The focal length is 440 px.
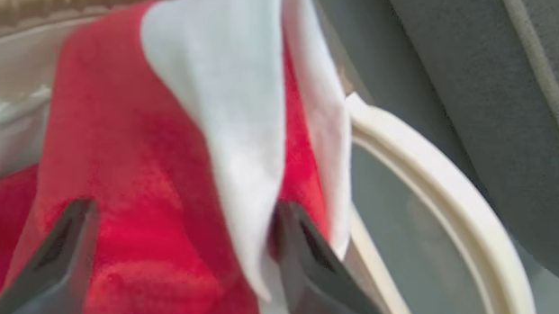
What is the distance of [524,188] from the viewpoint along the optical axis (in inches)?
13.12

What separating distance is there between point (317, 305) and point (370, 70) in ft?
0.995

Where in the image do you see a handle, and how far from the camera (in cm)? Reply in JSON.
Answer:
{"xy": [461, 205], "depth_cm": 12.5}

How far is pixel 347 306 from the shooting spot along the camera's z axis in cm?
7.8

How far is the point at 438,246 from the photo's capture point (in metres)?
0.136

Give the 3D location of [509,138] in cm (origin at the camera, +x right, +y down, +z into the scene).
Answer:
(14.2, -1.1, 31.6)

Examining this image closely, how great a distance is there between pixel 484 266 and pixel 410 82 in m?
0.278

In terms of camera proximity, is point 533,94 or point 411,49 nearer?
point 533,94

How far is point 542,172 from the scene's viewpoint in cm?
31.2

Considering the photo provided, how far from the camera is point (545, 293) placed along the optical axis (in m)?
0.480

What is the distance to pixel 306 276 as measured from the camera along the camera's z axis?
3.31 inches

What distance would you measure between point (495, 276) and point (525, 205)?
0.243 m

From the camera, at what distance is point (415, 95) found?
0.391 meters

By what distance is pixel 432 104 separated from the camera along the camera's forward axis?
0.403 meters

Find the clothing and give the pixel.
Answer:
(147, 239)

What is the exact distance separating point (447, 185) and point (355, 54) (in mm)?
247

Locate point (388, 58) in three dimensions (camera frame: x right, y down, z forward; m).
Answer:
(0.082, -0.076, 0.377)
